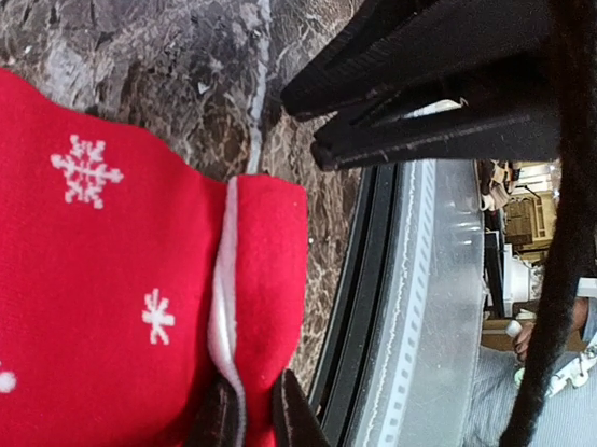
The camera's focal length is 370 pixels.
sideways alignment to the soft red knit sock at 68,318: left: 36 mm
Camera frame vertical offset sign from the tool axis for the soft red knit sock at 68,318: up
